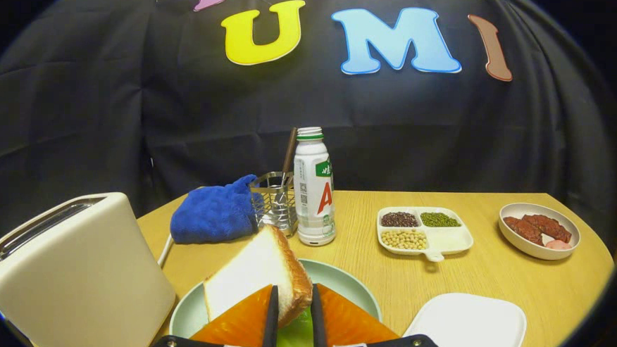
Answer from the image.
how far is the wooden table near column 472, row 272 from the white bottle near column 313, row 187 in real life
No need to be exact. Reply in plain English.
They're about 286mm apart.
How far into the scene is the white bottle near column 313, row 187, counting from the camera? No need to be exact. Reply in plain English.
About 348mm from the camera.
Figure out whether the blue cloth near column 215, row 213 or the light green plate near column 350, row 285 is nearer the camera. Reply in plain English.
The light green plate is nearer the lens.
Work out how far the wooden table near column 472, row 272 is from the camera's viewpoint. No need to be exact. Reply in plain English.
Approximately 236mm.
Please determine whether the spot at pixel column 351, row 215 is closer to the camera than the spot at pixel column 446, row 265. (yes/no)
no
What's the distance to the spot at pixel column 241, row 62 from the camera position? No need to be exact. Reply in plain English.
That's 701mm.
What's the length of the vector from the light green plate near column 350, row 285 to the blue cloth near column 215, row 213? No need to be exact. Reply in plain English.
Roughly 290mm.
